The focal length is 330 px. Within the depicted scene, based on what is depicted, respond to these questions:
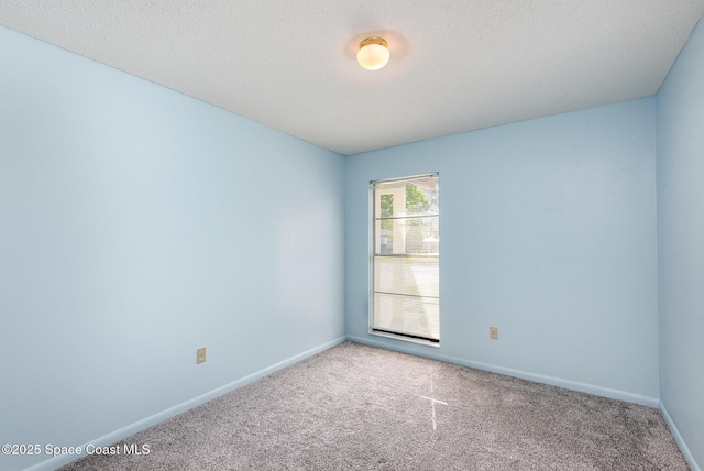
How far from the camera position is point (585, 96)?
2598 millimetres

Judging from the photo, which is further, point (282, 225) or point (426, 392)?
point (282, 225)

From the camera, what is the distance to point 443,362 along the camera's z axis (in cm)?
354

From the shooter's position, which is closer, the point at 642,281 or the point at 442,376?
the point at 642,281

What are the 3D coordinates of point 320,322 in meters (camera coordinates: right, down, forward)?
(-0.37, 1.04, 3.92)

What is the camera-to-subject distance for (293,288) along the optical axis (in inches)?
140

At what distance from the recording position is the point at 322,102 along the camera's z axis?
275 cm

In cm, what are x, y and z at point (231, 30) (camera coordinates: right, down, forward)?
(-66, -113, 182)

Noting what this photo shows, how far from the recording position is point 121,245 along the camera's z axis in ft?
7.25

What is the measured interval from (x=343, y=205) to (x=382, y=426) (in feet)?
8.79

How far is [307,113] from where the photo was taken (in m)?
2.99

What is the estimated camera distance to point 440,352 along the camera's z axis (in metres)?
3.60

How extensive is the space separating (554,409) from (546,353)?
0.58 m

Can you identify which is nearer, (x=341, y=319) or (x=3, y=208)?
(x=3, y=208)

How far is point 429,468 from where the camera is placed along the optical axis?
190 cm

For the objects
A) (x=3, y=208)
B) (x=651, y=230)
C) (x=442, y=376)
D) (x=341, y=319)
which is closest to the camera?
(x=3, y=208)

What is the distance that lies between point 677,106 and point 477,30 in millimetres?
1458

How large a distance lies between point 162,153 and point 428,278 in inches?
113

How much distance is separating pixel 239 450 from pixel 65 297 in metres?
1.40

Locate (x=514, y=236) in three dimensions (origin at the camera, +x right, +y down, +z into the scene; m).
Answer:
(1.56, 0.01, 3.18)

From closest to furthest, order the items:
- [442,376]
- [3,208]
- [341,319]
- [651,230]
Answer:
[3,208] < [651,230] < [442,376] < [341,319]

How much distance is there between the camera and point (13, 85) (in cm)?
180

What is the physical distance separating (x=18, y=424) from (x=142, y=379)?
0.62 m
